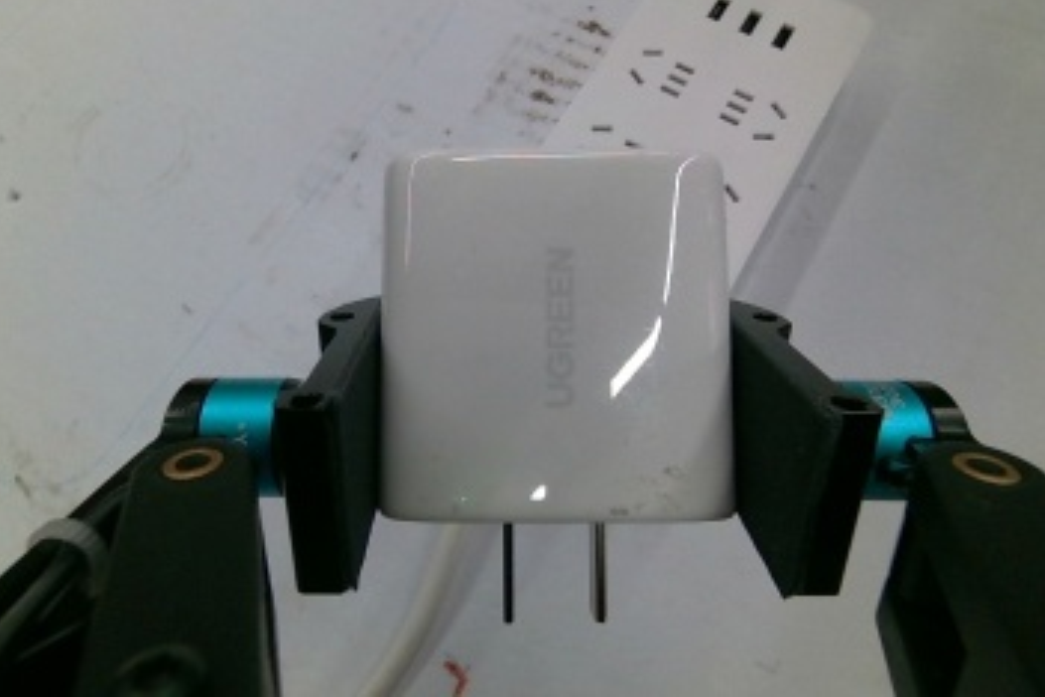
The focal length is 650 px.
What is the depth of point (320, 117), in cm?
28.8
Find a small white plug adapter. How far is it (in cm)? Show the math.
Pixel: (555, 287)
Edges: (558, 156), (558, 519)
Size in the image = 519 - 156 = 363 px
Actual size ~ 4.3 cm
Distance = focal length * actual size / size in the image = 650 * 4.3 / 363 = 7.7 cm
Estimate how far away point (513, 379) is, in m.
0.075
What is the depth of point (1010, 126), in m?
0.274
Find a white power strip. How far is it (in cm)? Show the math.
Pixel: (730, 55)
Edges: (623, 31), (806, 153)
Size in the image = sqrt((806 - 623)**2 + (153 - 31)**2) = 220 px
Actual size ~ 8.7 cm
Distance = focal length * actual size / size in the image = 650 * 8.7 / 220 = 25.7 cm
